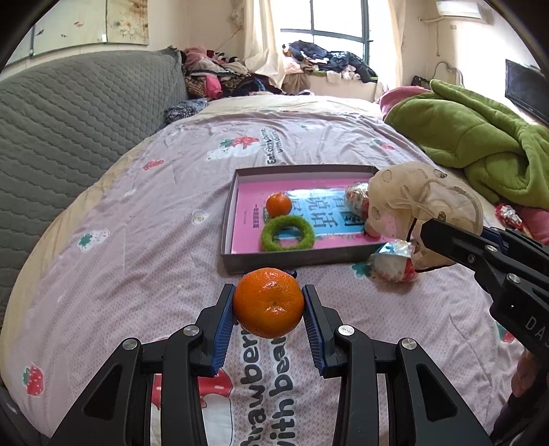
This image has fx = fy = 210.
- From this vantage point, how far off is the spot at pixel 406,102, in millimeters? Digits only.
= 588
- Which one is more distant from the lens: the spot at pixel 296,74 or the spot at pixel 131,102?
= spot at pixel 296,74
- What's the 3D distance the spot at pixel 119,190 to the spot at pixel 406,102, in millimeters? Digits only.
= 1018
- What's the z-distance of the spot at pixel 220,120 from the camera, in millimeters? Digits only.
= 787
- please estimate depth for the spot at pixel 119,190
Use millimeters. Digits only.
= 427
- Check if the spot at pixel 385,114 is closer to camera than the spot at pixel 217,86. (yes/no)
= Yes.
